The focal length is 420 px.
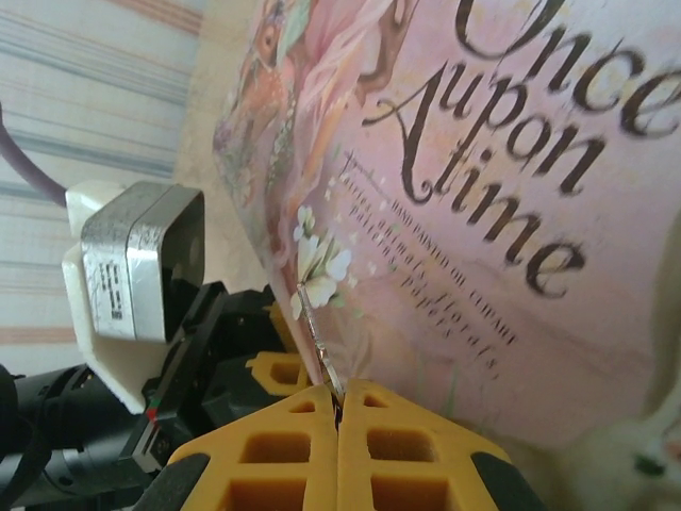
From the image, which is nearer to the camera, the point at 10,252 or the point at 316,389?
the point at 316,389

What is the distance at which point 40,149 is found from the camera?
578mm

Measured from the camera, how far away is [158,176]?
2.190 ft

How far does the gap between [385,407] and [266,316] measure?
4.03 inches

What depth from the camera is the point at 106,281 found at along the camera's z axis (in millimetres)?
108

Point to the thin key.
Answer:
(316, 340)

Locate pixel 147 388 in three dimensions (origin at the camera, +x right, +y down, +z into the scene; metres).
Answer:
(-0.065, 0.045, 0.138)

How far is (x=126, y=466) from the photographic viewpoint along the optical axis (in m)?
0.141

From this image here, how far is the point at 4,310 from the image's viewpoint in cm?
62.2

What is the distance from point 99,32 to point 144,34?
57 mm

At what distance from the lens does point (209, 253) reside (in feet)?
1.487

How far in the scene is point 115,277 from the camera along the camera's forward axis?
0.354 feet

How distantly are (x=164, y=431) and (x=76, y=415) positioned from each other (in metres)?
0.052

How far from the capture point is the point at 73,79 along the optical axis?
0.571 meters

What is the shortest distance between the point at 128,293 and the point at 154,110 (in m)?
0.617

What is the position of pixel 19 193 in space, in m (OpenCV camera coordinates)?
(-0.457, -0.086, 0.582)

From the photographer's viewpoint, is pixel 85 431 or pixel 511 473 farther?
pixel 85 431

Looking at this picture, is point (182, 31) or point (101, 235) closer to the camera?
point (101, 235)
